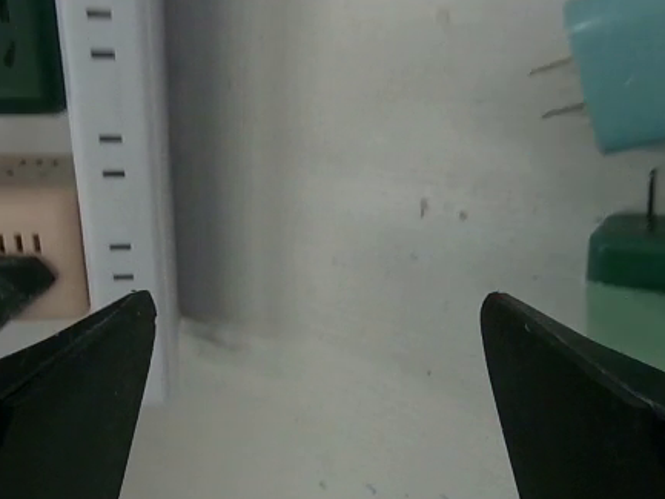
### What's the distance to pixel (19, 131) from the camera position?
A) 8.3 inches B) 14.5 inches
B) 14.5 inches

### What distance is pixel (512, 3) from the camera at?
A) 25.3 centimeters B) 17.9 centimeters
B) 17.9 centimeters

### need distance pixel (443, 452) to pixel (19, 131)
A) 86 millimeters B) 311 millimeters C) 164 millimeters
B) 311 millimeters

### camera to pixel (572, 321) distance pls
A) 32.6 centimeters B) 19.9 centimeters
B) 19.9 centimeters

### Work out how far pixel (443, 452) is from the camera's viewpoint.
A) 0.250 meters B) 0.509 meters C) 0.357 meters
A) 0.250 meters

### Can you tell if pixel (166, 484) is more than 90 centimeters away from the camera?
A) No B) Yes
A) No

